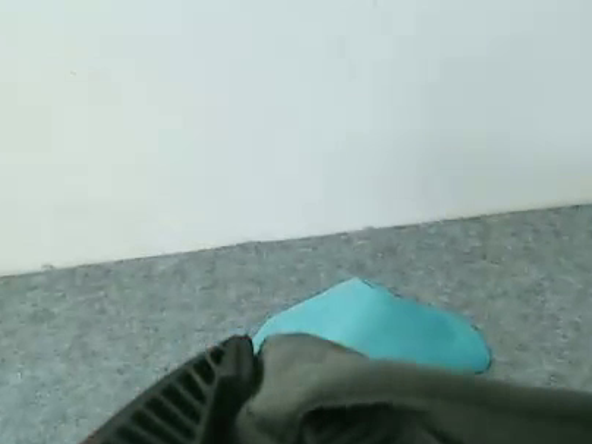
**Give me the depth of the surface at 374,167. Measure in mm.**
549mm

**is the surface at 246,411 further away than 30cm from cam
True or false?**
False

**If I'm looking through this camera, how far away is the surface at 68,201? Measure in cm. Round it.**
57cm

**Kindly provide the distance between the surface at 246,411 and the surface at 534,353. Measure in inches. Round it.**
15in

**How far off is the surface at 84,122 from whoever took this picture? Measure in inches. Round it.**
20in

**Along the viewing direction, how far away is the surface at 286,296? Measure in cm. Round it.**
54cm

